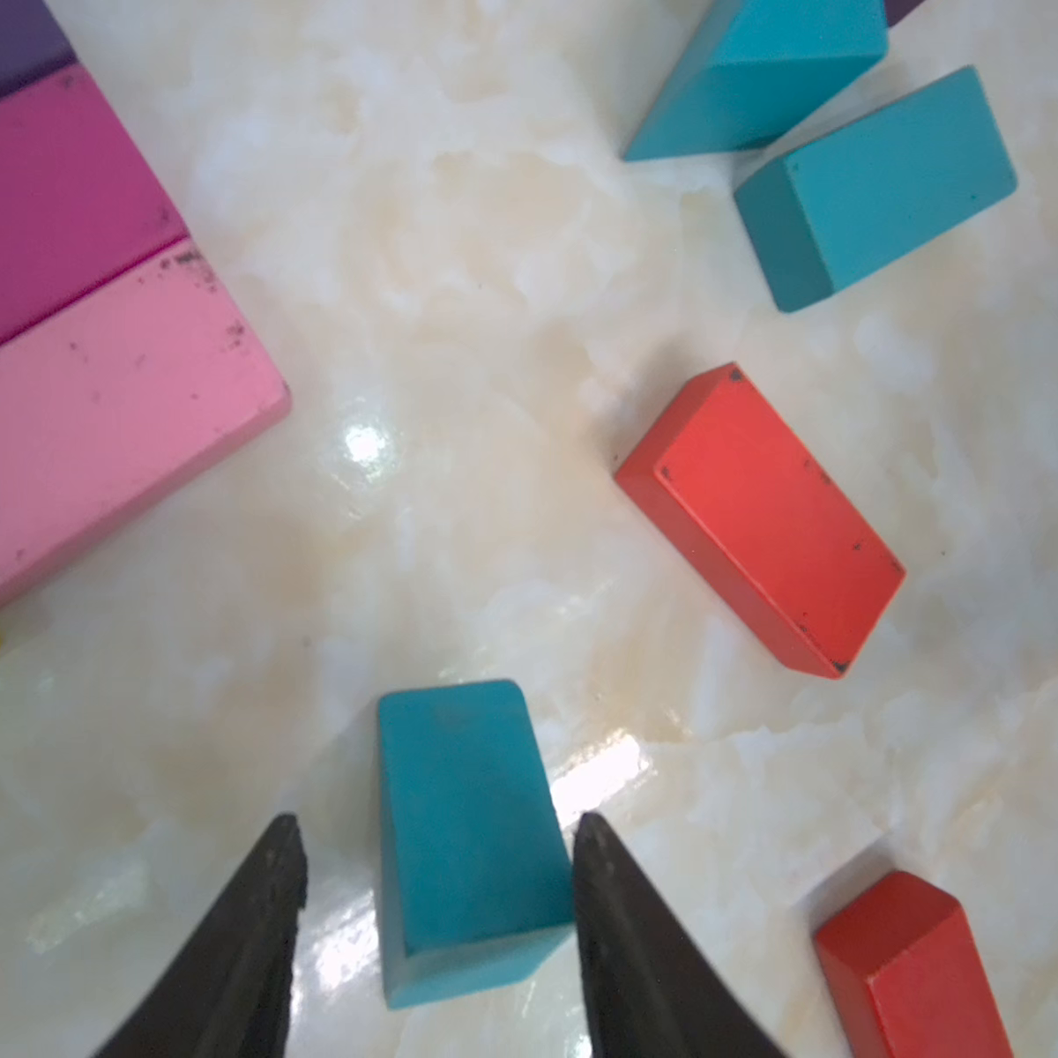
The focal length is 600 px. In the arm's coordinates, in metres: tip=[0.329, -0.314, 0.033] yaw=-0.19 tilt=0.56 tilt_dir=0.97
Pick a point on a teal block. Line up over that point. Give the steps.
Teal block: pixel (853, 200)
Where the gripper would land: (415, 794)
Offset right in the picture ~ 0.091 m
Offset up in the picture ~ 0.113 m
Picture right, in the arm's axes = (cos(yaw), sin(yaw)) = (cos(-0.19), sin(-0.19)) = (0.982, -0.189)
Picture up, in the arm's axes = (-sin(yaw), cos(yaw)) = (0.189, 0.982)
Move = offset right * picture right + offset up * picture up = 0.091 * (0.982, -0.189) + 0.113 * (0.189, 0.982) = (0.111, 0.094) m
New position = tip + move = (0.329, -0.314) + (0.111, 0.094) = (0.440, -0.220) m
Distance to move = sqrt(0.111**2 + 0.094**2) = 0.145 m
Lined up before moving (within 0.02 m)? 0.145 >= 0.02, so no
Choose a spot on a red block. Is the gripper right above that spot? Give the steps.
Red block: pixel (724, 475)
Where the gripper would land: (415, 794)
Offset right in the picture ~ 0.059 m
Offset up in the picture ~ 0.058 m
Picture right, in the arm's axes = (cos(yaw), sin(yaw)) = (cos(-0.19), sin(-0.19)) = (0.982, -0.189)
Picture up, in the arm's axes = (-sin(yaw), cos(yaw)) = (0.189, 0.982)
Move = offset right * picture right + offset up * picture up = 0.059 * (0.982, -0.189) + 0.058 * (0.189, 0.982) = (0.069, 0.046) m
New position = tip + move = (0.329, -0.314) + (0.069, 0.046) = (0.398, -0.268) m
Distance to move = sqrt(0.069**2 + 0.046**2) = 0.083 m
Lined up (within 0.02 m)? 0.083 >= 0.02, so no
